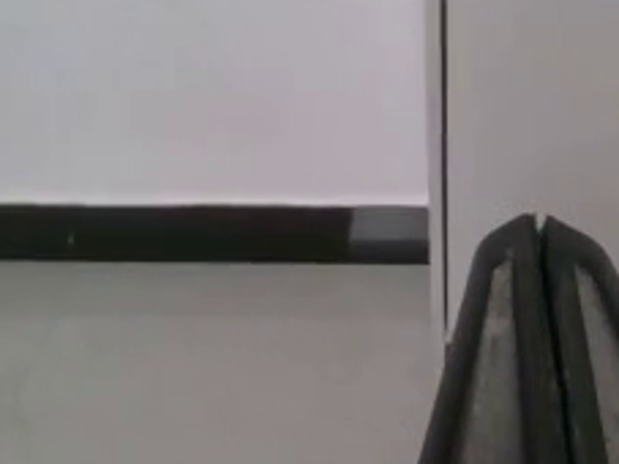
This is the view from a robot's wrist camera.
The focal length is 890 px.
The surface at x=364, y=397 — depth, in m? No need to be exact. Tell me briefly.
0.67m.
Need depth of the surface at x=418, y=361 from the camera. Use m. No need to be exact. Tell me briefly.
0.69m or so.
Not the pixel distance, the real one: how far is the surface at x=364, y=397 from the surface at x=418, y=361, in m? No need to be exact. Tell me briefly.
Roughly 0.05m in a straight line.
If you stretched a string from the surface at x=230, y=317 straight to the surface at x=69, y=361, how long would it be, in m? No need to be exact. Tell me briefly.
0.13m
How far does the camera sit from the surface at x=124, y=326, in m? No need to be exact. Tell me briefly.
Looks like 0.75m.
